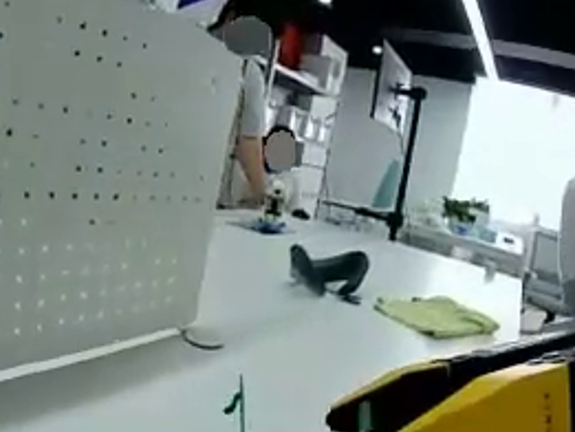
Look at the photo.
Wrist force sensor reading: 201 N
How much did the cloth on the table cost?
The photo cannot show its price.
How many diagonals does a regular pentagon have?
A regular pentagon has five diagonals.
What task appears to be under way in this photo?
Possibly tabletop manipulation; the exact task is unclear.
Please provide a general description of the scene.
A white table in a bright indoor workspace holds a dark curved object and a yellow-green cloth, with a large white perforated panel on the left. A yellow and black part is visible at the lower right. In the background there are a person, shelves, a black stand, a plant and a bright window.
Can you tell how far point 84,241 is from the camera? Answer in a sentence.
The depth is 42.1 centimeters.
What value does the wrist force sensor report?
The wrist force sensor reports 201 N.
